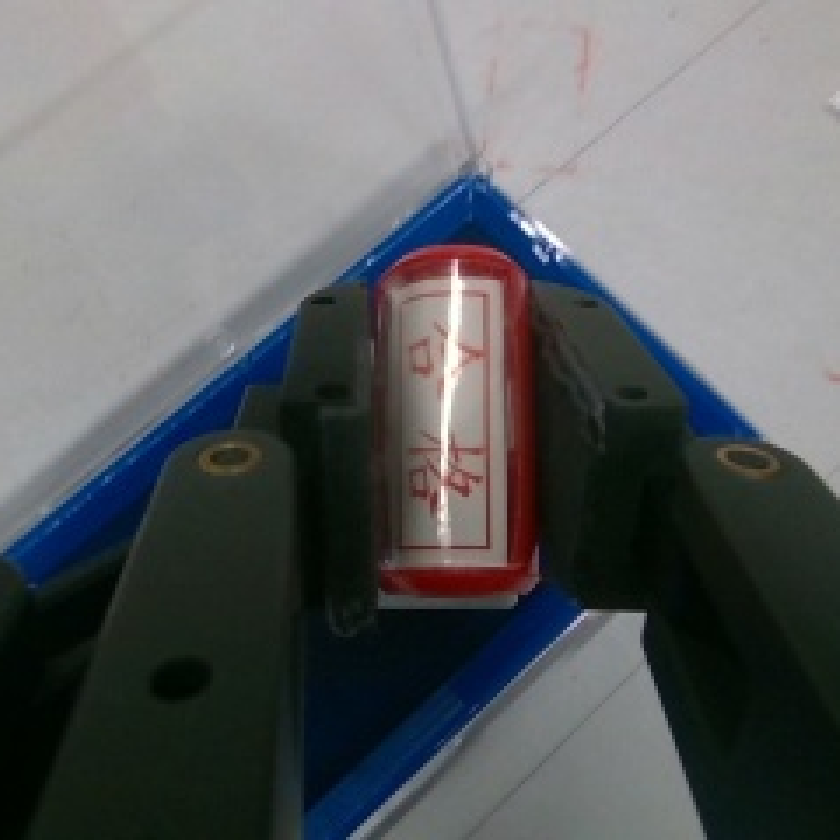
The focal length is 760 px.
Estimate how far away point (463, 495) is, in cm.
9.9
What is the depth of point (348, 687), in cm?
14.0
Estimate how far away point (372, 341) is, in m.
0.110
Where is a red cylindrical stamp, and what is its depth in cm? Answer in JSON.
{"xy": [453, 379], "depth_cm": 10.2}
